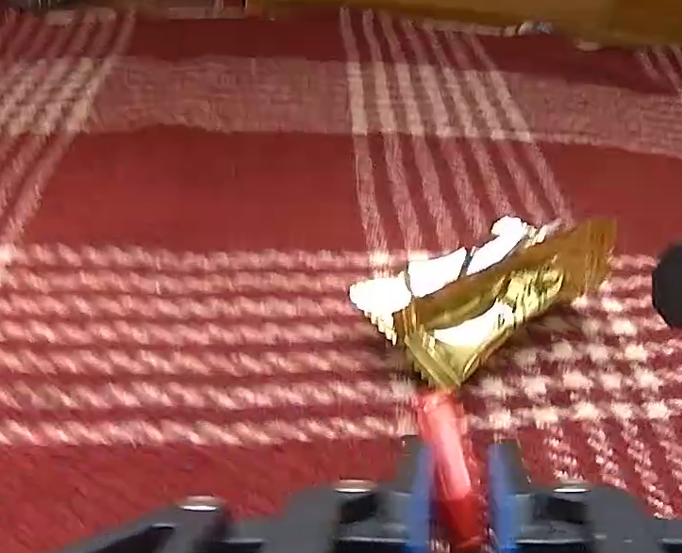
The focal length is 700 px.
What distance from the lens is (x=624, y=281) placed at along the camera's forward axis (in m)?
0.241

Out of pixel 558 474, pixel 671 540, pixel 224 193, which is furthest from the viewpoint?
pixel 224 193

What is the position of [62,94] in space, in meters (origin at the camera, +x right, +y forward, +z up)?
(-0.134, 0.308, 0.084)

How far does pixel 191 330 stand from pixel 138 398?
0.030 meters

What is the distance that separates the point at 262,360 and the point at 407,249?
72 millimetres

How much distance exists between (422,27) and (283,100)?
14.1 centimetres

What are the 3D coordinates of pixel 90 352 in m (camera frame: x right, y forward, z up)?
(-0.072, 0.190, -0.021)

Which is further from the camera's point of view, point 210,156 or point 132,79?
point 132,79

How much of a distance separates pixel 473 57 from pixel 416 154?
0.126m

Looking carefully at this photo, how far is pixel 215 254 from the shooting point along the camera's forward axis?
0.230 meters

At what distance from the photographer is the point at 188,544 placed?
85 millimetres

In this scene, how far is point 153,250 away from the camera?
22.8 centimetres

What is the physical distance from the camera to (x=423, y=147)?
0.300m

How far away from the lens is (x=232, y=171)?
0.885 feet

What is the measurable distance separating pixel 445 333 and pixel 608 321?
0.066m

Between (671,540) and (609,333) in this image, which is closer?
(671,540)

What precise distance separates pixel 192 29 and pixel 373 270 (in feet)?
0.744

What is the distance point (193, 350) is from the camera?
0.644 ft

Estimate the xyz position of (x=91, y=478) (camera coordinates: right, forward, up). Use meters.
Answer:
(-0.063, 0.161, -0.049)

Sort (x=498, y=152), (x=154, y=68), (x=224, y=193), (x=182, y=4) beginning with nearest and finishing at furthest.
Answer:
(x=224, y=193), (x=498, y=152), (x=154, y=68), (x=182, y=4)

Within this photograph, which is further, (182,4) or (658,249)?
(182,4)

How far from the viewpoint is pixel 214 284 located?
0.720 feet

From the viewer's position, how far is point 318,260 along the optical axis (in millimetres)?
233
